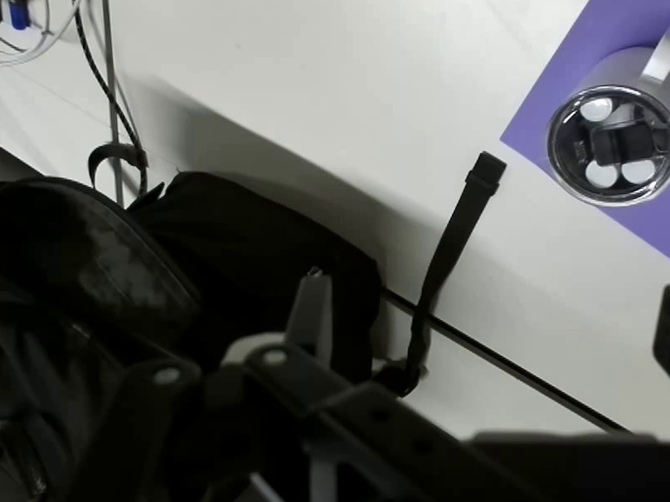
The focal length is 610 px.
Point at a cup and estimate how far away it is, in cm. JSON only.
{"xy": [666, 77], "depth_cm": 37.7}
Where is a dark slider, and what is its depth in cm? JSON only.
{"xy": [622, 142], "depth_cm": 39.5}
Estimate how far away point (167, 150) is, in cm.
79.4
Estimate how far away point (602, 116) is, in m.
0.399
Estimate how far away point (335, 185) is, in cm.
67.7
